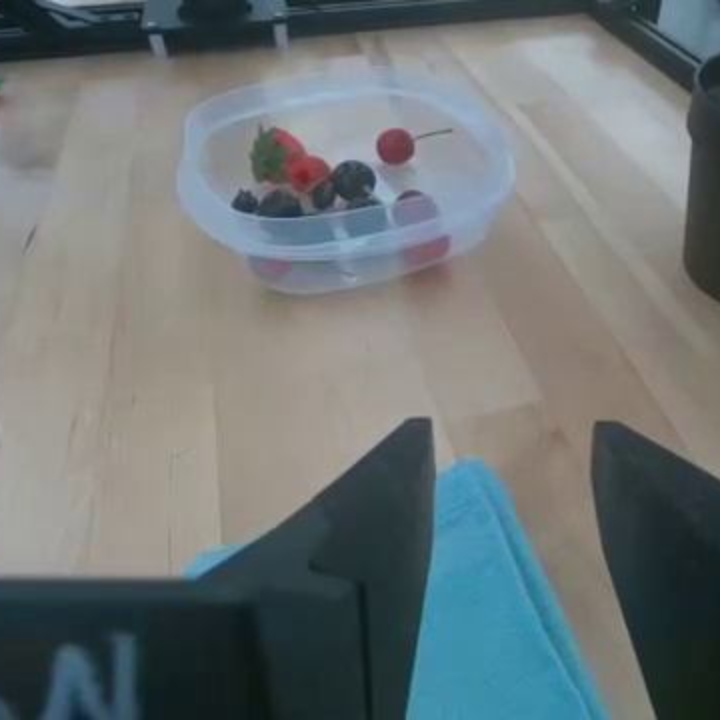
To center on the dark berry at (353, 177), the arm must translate left.
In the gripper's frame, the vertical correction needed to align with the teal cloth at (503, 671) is 0.09 metres down.
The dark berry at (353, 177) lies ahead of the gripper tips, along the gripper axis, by 0.29 metres.
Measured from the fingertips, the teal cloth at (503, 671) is 0.10 metres away.
